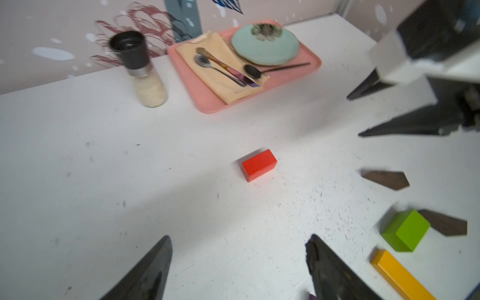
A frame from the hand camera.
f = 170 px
> From end to end, how long is the green brick in mm?
about 68 millimetres
> How far is the green brick from where the picture was taken in mm?
about 255 millimetres
